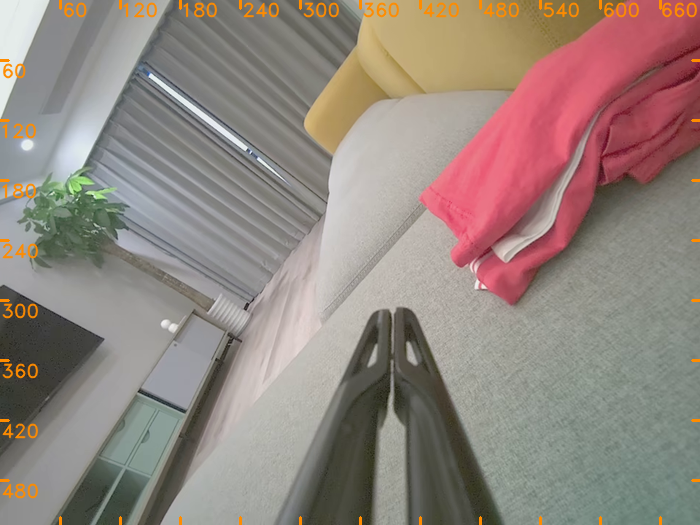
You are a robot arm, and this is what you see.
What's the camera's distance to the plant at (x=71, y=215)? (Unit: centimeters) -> 293.8 cm
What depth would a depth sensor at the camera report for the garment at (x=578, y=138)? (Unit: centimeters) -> 18.0 cm
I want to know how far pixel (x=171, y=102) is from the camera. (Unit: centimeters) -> 350.2 cm
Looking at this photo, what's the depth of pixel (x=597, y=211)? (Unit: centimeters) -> 19.5 cm
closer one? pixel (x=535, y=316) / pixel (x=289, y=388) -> Pixel (x=535, y=316)
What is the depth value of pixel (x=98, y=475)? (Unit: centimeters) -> 184.1 cm
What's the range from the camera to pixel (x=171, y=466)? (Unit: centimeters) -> 245.8 cm
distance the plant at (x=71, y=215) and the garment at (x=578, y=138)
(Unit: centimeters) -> 355.7 cm
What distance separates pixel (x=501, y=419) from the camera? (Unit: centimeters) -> 16.7 cm
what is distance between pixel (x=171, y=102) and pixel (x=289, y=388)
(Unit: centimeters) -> 379.5 cm
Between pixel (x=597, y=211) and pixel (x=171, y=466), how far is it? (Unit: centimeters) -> 300.5 cm
